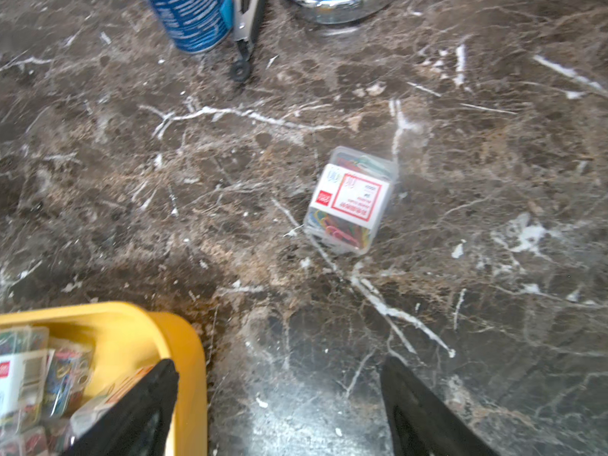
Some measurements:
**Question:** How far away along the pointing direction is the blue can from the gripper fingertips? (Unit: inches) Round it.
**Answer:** 10

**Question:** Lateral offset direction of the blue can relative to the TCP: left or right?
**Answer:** left

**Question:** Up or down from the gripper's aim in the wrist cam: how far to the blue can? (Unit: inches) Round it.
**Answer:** 6 up

